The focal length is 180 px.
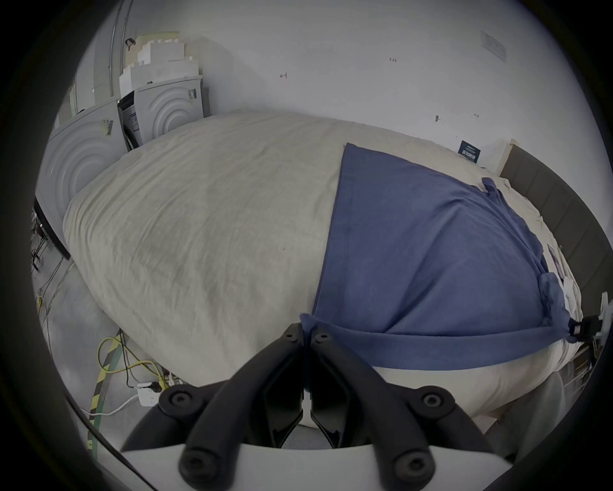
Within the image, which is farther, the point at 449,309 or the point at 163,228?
the point at 163,228

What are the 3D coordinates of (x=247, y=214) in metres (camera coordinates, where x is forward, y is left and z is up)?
(0.213, 0.073, 0.040)

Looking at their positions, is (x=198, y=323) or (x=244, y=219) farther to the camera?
(x=244, y=219)

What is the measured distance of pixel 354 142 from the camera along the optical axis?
45.4 centimetres

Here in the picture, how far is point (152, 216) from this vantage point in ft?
0.666

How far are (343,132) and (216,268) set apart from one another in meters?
0.609

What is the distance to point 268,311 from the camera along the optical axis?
0.452 ft

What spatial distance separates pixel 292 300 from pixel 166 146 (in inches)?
26.79

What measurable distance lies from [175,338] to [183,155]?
44.0cm

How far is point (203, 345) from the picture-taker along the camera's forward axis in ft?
0.378

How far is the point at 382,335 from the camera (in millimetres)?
122

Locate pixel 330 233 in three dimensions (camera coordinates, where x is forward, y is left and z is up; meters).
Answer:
(0.200, -0.026, 0.014)

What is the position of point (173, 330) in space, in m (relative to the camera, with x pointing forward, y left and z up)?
(0.118, 0.116, -0.074)

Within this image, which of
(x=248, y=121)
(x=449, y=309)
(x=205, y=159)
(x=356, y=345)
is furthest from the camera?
(x=248, y=121)

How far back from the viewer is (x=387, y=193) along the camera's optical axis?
0.264 metres

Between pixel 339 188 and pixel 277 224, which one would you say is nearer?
pixel 277 224

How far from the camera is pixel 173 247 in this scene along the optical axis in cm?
17.0

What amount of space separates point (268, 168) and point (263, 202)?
4.20 inches

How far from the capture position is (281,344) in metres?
0.082

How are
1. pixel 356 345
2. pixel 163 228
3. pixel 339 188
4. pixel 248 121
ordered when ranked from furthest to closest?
pixel 248 121 → pixel 339 188 → pixel 163 228 → pixel 356 345

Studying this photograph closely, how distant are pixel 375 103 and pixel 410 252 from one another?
1097 mm

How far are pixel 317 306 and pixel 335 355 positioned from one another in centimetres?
7.1

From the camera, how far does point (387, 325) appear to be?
13.5 centimetres
